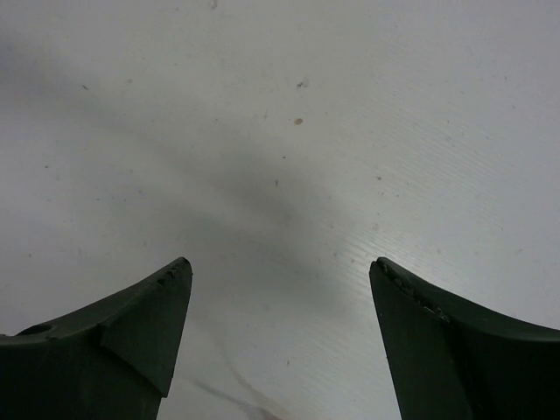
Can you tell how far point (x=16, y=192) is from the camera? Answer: ~0.254 metres.
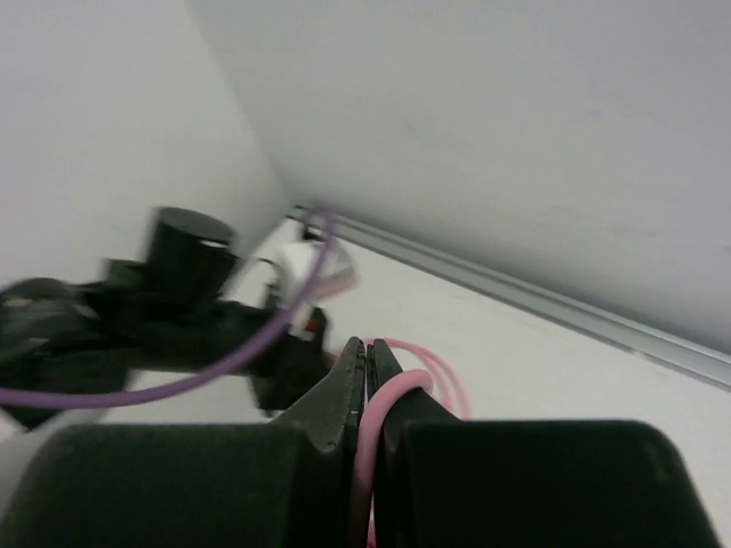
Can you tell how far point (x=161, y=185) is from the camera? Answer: ~0.750 metres.
